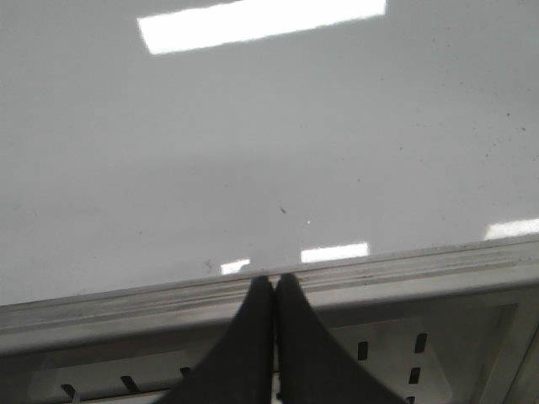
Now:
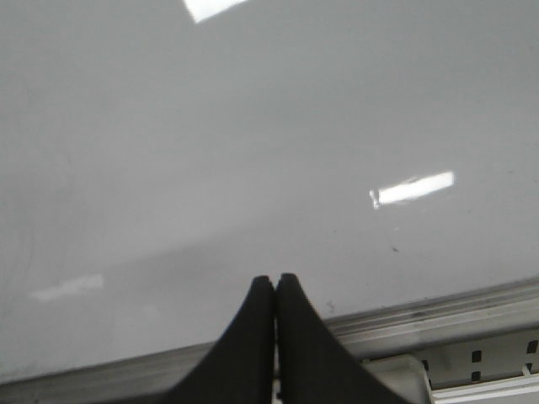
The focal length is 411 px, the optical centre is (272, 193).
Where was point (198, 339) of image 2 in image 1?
[52, 292]
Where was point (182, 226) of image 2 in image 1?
[60, 160]
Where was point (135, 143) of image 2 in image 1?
[26, 62]
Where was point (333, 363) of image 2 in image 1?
on the gripper
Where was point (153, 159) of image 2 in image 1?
[43, 82]
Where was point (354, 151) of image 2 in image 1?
[259, 109]
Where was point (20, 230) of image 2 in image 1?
out of view
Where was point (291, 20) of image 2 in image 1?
out of view
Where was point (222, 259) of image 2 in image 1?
[100, 203]
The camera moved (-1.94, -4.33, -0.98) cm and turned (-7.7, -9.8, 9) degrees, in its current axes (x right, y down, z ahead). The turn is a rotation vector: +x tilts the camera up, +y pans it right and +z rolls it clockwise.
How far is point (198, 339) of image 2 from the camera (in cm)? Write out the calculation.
Match in image 1: (52, 292)
Lens distortion: small
With the camera's turn undone = (52, 292) rotated by (7.7, 9.8, -9) degrees = (152, 255)
Disparity in y = 255 − 339 = -84 px
Pixels from centre = 255 − 193 = 62 px
Depth = (focal length × move down − pixels from centre × move ahead) / disparity = (411 × (-4.33) − 62 × (-0.98)) / (-84) = (-1779.63 − (-60.76)) / (-84) = -1718.87 / (-84) = 20.5 cm
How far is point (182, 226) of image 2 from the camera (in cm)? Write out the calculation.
Match in image 1: (60, 160)
Lens distortion: small
With the camera's turn undone = (60, 160) rotated by (7.7, 9.8, -9) degrees = (134, 135)
Disparity in y = 135 − 226 = -91 px
Pixels from centre = 135 − 193 = -58 px
Depth = (focal length × move down − pixels from centre × move ahead) / disparity = (411 × (-4.33) − (-58) × (-0.98)) / (-91) = (-1779.63 − 56.84) / (-91) = -1836.47 / (-91) = 20.2 cm
